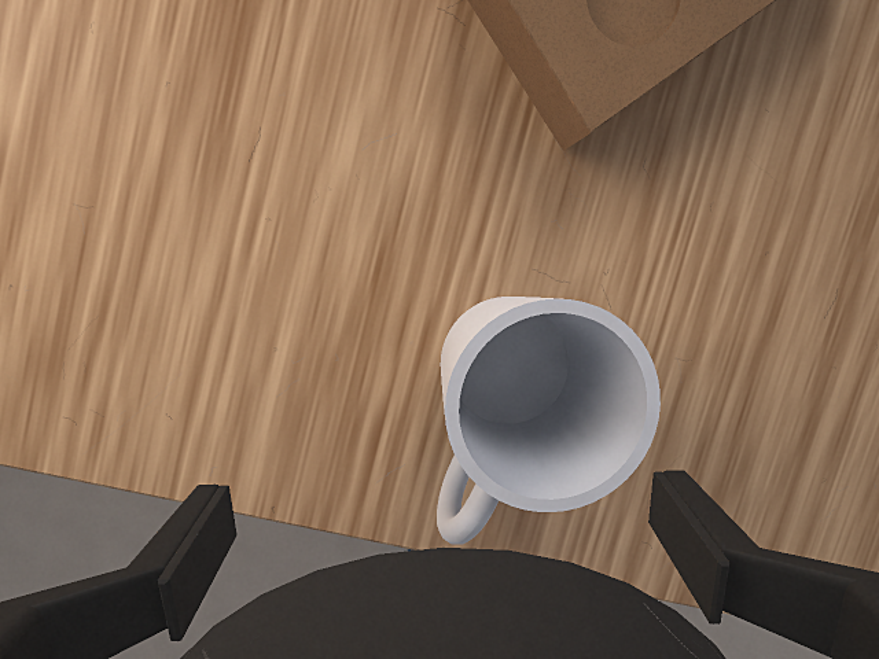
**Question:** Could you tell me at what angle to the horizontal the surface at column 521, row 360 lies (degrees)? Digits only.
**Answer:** 0

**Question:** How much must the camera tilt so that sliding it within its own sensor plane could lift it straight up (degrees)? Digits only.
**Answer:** 81

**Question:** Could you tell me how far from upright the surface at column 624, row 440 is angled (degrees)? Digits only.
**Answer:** 3

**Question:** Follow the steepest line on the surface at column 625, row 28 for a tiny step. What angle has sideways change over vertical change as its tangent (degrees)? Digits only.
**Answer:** 90

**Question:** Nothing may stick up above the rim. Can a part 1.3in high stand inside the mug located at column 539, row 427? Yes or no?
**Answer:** yes

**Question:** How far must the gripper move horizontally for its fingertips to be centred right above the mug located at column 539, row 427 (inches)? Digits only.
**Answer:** 1.6

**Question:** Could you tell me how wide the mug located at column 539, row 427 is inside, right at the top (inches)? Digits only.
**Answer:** 2.5

